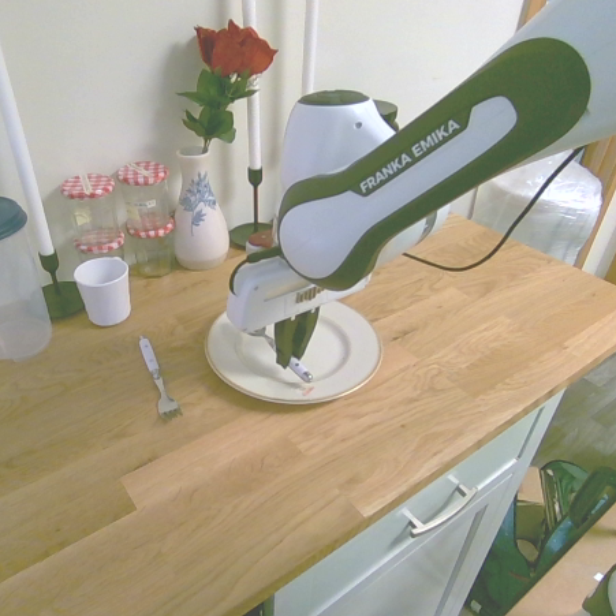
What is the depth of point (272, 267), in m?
0.601
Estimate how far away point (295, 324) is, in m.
0.686
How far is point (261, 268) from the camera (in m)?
0.597
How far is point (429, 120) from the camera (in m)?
0.364
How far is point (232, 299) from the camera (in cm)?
61.8
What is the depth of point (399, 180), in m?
0.389
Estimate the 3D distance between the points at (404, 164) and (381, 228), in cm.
5.1
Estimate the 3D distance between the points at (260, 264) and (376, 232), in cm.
20.1
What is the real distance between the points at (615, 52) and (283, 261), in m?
0.357
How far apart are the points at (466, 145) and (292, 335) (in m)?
0.376
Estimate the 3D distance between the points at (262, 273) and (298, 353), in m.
0.175
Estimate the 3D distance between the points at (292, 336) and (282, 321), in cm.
2.8
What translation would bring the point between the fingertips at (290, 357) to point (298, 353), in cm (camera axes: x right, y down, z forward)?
1.0, -0.6, -1.4
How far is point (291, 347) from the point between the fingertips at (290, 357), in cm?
3.5
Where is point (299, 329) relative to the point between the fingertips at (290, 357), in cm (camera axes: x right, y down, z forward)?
1.0, -3.8, -3.4
